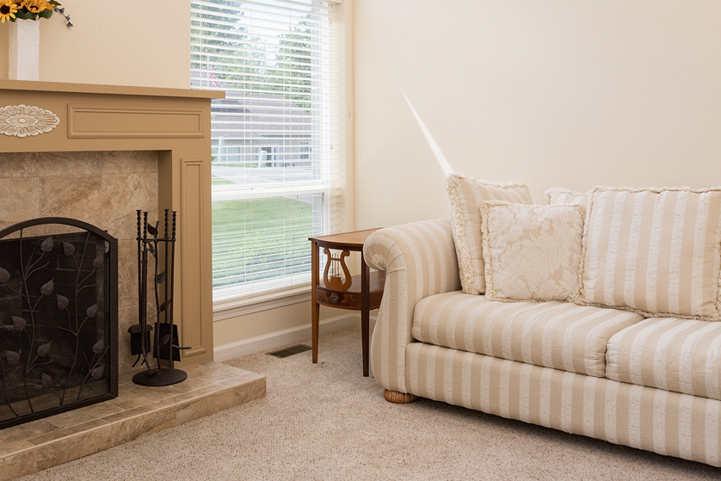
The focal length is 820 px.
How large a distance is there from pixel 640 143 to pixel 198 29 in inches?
88.3

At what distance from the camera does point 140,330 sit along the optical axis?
11.7 feet

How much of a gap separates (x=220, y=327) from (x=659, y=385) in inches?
87.4

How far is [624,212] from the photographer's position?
3368mm

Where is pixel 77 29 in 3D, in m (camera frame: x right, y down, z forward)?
(-1.22, -0.91, 3.45)

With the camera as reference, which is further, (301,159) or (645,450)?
(301,159)

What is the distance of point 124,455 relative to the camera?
303 cm

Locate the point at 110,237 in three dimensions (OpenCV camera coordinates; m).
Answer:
(-1.00, -0.02, 3.31)

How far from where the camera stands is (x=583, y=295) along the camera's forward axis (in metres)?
3.43

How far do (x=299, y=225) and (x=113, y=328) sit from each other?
5.24 feet

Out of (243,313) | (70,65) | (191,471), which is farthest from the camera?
(243,313)

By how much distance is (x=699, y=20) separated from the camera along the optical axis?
11.7ft

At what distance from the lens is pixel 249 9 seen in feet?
14.2

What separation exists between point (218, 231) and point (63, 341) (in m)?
1.18

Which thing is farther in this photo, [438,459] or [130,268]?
[130,268]

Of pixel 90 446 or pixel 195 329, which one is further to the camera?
pixel 195 329

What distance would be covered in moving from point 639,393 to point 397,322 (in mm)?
1034

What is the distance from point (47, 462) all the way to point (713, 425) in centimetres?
224

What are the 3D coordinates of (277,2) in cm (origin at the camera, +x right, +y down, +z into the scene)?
(-47, -135, 449)

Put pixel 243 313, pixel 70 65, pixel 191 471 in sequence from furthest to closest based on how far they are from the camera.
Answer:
pixel 243 313 → pixel 70 65 → pixel 191 471

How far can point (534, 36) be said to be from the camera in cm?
406

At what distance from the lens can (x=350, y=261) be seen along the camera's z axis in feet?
14.5

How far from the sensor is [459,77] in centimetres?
438
